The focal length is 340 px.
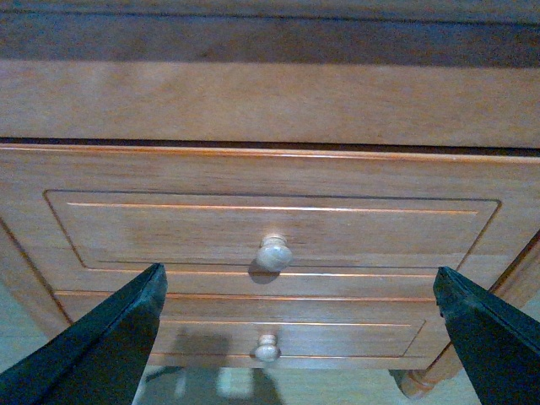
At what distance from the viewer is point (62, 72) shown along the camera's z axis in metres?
0.162

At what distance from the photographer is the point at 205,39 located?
153mm

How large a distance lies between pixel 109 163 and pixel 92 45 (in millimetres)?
65

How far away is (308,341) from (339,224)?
161mm

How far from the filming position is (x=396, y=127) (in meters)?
0.183

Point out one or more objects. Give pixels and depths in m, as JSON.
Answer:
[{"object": "knob", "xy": [274, 252], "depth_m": 0.227}]

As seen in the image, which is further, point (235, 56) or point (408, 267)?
point (408, 267)

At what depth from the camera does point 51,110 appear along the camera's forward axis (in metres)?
0.176

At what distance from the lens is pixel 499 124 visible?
0.182 metres

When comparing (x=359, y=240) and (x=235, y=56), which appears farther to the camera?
(x=359, y=240)

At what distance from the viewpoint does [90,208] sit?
0.722 ft

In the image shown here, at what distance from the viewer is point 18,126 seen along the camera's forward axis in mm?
182

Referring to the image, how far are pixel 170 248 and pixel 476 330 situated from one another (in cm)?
20.3

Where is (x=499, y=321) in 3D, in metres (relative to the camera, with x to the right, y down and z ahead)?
(0.052, 0.026, 0.076)

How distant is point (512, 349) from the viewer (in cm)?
7.3

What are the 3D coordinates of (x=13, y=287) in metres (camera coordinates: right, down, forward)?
(-0.213, 0.067, 0.278)

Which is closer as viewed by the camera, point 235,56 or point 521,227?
point 235,56

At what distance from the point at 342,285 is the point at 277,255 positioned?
0.078 m
